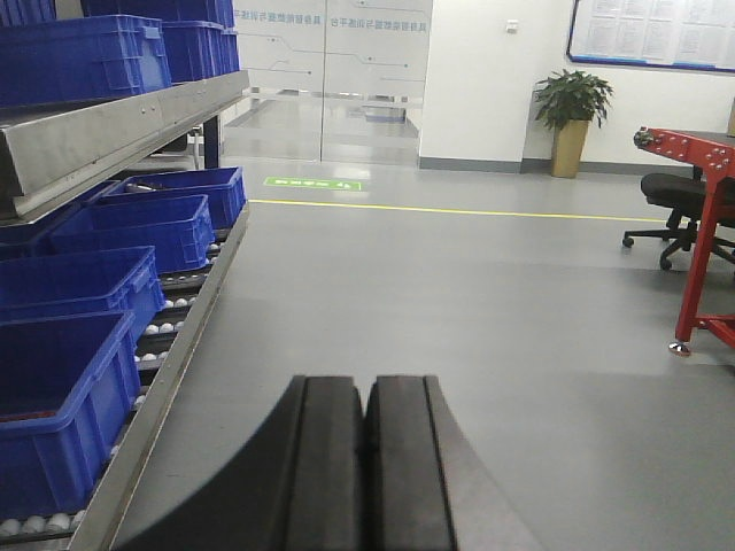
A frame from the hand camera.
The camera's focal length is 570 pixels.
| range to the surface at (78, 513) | 0.824 meters. |
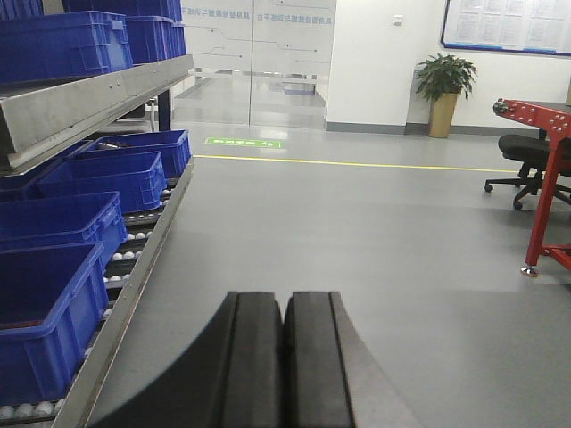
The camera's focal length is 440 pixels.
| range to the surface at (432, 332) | 1.664 meters. |
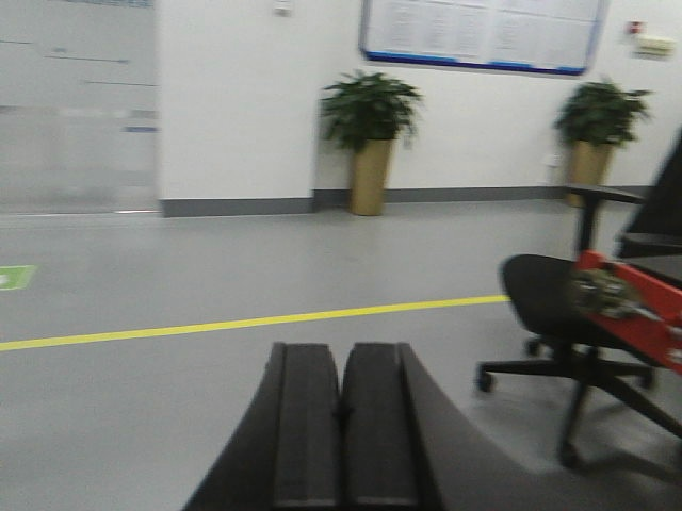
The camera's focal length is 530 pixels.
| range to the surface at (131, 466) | 1.321 meters. |
